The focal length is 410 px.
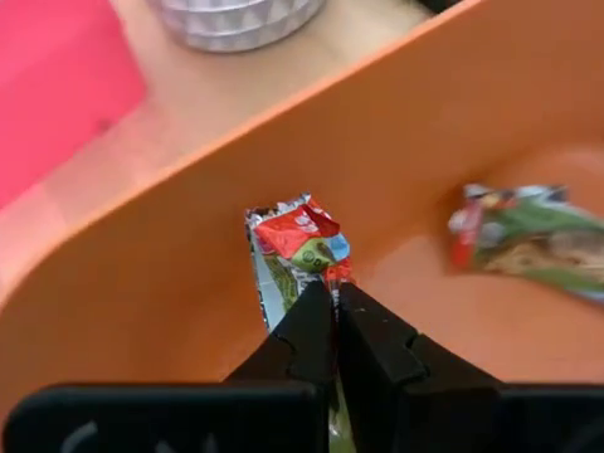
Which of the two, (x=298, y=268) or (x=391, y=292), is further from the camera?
(x=391, y=292)

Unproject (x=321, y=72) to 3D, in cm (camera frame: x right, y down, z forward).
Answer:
(1.1, -9.3, 24.6)

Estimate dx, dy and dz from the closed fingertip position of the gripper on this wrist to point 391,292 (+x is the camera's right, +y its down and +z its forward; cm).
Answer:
(3.5, 1.3, 8.8)

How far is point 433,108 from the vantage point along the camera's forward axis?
4.87 inches

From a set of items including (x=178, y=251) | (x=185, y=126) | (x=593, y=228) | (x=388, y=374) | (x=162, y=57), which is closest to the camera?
(x=388, y=374)

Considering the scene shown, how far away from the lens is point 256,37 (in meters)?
0.243

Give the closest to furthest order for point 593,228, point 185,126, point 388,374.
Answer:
point 388,374 → point 593,228 → point 185,126

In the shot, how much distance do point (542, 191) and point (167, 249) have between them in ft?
0.522

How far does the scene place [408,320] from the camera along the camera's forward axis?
0.190 meters

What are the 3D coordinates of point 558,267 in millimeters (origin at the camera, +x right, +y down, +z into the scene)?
(113, 18, 180)

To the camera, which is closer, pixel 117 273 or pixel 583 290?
pixel 117 273

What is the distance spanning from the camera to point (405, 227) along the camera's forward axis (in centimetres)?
19.3

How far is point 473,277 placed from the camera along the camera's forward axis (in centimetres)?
19.3

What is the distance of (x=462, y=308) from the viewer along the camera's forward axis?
7.45 inches

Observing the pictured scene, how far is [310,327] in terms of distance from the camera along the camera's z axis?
3.03 inches

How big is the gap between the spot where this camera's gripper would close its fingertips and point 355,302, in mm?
18

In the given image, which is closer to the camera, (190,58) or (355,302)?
(355,302)

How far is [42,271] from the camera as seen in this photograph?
3.30 inches

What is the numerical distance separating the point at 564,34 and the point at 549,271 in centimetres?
9.9

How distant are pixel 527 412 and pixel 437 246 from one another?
17.2cm

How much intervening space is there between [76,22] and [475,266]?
312mm

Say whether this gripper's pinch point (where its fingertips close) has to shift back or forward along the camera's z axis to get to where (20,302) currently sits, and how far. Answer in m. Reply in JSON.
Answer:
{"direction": "back", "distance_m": 0.026}

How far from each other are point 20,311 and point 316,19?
9.57 inches

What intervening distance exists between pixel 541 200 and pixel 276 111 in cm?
14.0

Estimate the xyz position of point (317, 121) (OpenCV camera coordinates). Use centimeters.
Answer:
(0.4, -2.5, 9.9)

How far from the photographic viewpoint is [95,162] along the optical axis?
0.241 meters

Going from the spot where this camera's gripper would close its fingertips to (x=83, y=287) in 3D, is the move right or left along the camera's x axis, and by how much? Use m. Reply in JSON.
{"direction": "left", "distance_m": 0.059}
